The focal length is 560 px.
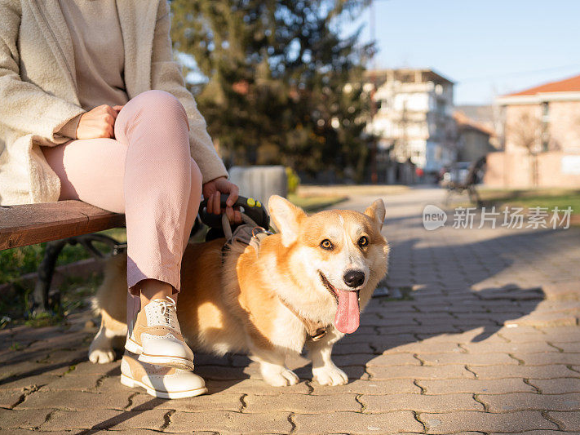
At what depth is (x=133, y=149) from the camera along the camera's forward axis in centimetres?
210

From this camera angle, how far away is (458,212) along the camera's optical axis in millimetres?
12375

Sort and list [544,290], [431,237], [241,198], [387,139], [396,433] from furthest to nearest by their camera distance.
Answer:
[387,139]
[431,237]
[544,290]
[241,198]
[396,433]

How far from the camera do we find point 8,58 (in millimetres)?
2322

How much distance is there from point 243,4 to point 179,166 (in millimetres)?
21045

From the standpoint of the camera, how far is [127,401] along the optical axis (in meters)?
2.27

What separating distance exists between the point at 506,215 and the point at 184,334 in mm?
9560

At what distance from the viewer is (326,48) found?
2296cm

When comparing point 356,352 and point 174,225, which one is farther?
point 356,352

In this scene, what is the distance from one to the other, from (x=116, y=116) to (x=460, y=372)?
1.91m

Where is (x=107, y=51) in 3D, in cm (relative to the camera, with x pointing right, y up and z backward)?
(-89, 81, -272)

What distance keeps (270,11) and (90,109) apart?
20.1 metres

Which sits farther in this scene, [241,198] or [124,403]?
[241,198]

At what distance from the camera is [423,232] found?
9.31 m

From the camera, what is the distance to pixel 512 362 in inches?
107

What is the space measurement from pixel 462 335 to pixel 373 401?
3.77ft

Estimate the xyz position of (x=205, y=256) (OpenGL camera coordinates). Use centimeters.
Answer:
(-40, -19, -271)

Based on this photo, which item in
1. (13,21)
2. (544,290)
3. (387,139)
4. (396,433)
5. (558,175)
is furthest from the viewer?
(387,139)

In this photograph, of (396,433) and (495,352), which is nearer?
(396,433)

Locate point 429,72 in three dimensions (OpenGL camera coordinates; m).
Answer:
(15.85, 16.51, -64.50)

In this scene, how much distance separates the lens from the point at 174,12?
69.9 ft

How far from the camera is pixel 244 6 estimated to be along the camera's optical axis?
70.5ft

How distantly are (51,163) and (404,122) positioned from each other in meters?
48.2
